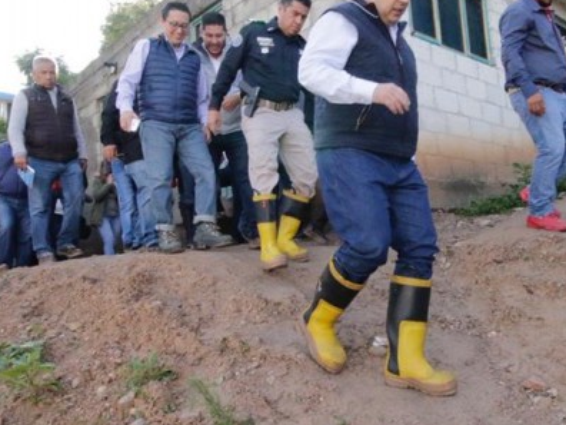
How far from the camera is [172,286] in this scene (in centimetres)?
399

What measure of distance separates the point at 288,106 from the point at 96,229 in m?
3.93

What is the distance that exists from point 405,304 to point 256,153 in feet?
6.39

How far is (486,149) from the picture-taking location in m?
8.34

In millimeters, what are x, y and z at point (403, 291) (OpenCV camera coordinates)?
(529, 343, 2849)

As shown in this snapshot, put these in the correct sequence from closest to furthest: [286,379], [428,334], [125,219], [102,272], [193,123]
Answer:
[286,379], [428,334], [102,272], [193,123], [125,219]

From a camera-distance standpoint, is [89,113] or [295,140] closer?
[295,140]

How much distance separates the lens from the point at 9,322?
4.00 m

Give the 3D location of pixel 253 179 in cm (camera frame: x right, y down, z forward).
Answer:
(-19, -22, 445)

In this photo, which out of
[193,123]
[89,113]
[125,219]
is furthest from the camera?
[89,113]

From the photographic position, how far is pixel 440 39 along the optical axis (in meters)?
8.08

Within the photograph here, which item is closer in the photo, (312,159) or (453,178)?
(312,159)

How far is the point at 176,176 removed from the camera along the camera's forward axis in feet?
18.8

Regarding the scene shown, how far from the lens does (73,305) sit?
13.1 ft

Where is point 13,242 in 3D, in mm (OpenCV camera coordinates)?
(-2511, 279, 6449)

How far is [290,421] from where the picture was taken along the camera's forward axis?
2685 millimetres

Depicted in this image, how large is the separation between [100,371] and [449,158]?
549cm

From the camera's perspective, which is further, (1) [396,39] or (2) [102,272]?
(2) [102,272]

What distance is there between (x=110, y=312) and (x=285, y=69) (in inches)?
77.8

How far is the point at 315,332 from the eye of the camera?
10.0ft

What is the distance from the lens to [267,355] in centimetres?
312

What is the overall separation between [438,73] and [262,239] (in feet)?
14.3

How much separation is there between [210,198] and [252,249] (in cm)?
50
